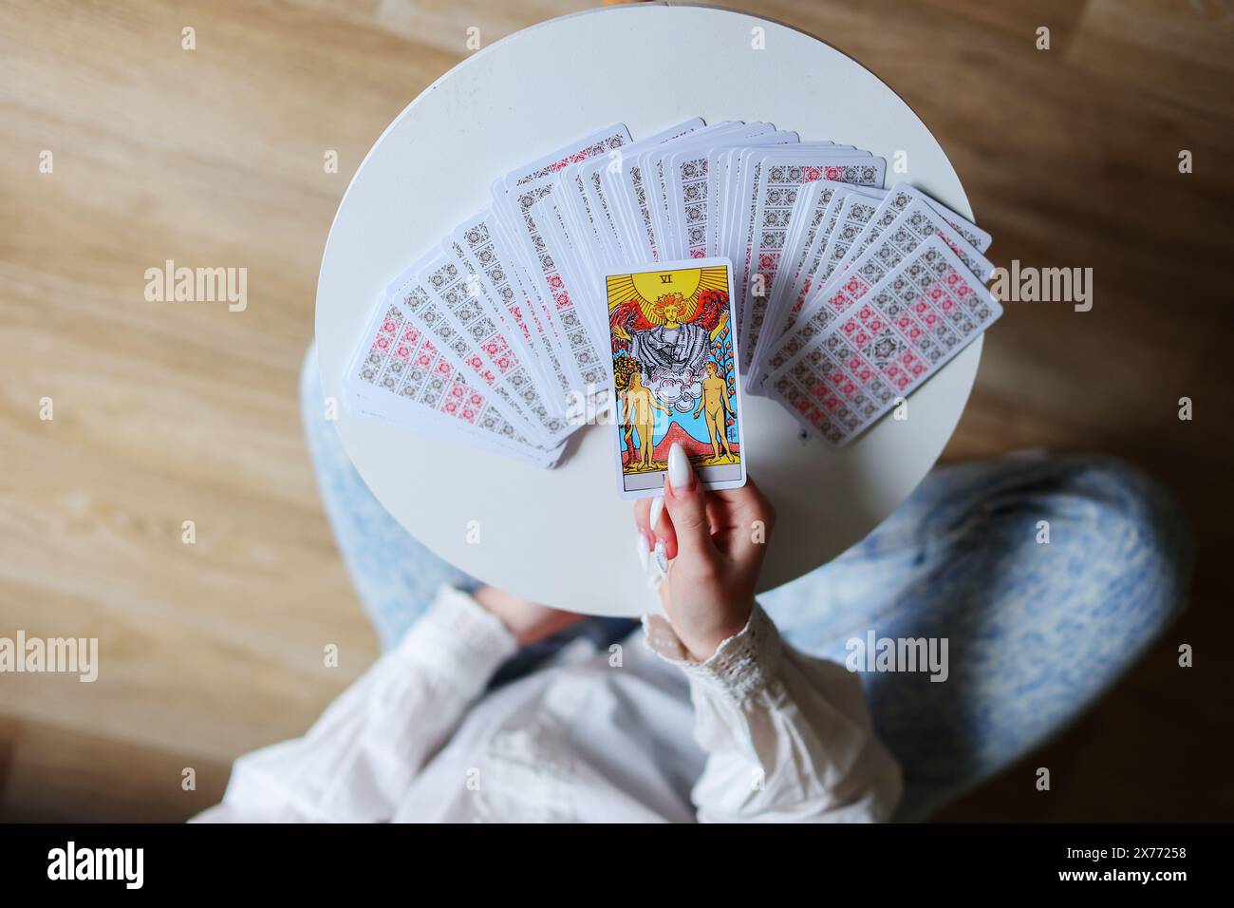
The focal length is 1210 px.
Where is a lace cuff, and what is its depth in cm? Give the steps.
Pixel: (728, 657)
Edge pixels: (646, 645), (778, 664)
Apparent size = sqrt((778 - 646)**2 + (664 - 645)**2) = 133 px
Real size ~ 7.3 cm
Distance from the camera = focal length * real size / apparent size = 1210 * 7.3 / 133 = 66.4 cm
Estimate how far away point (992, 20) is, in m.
1.027
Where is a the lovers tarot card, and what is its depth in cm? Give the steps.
Pixel: (677, 374)
Edge pixels: (659, 493), (671, 263)
Apparent size = sqrt((671 - 659)**2 + (493 - 263)**2) = 230 px
Real size ~ 12.6 cm
Distance from the camera = focal length * real size / apparent size = 1210 * 12.6 / 230 = 66.3 cm
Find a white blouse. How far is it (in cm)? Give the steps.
Pixel: (575, 735)
Edge pixels: (234, 765), (867, 730)
Apparent size = sqrt((867 - 234)**2 + (765 - 730)**2) = 634 px
Real size ~ 40.4 cm
Distance from the camera = focal length * real size / apparent size = 1210 * 40.4 / 634 = 77.1 cm
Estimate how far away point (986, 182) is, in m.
1.036
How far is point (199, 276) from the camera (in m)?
1.048
